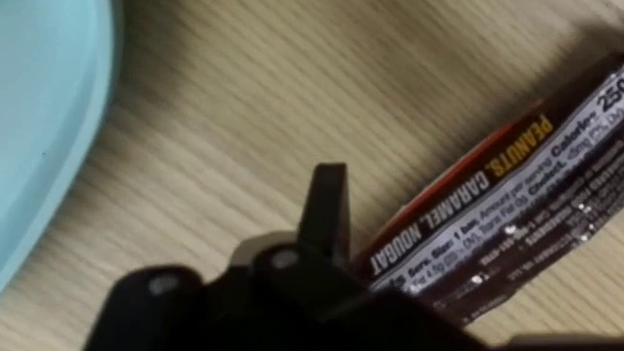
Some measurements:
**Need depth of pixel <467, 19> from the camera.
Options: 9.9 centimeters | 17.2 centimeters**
17.2 centimeters

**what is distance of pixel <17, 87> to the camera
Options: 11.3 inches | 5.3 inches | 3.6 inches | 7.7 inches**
7.7 inches

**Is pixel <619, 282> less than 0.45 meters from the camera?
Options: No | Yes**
Yes

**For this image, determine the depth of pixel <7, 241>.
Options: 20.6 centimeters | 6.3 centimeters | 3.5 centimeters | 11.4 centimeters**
20.6 centimeters

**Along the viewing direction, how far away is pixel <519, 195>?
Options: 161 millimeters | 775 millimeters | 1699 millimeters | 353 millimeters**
161 millimeters

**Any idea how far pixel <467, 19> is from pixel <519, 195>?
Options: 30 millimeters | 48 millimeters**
48 millimeters

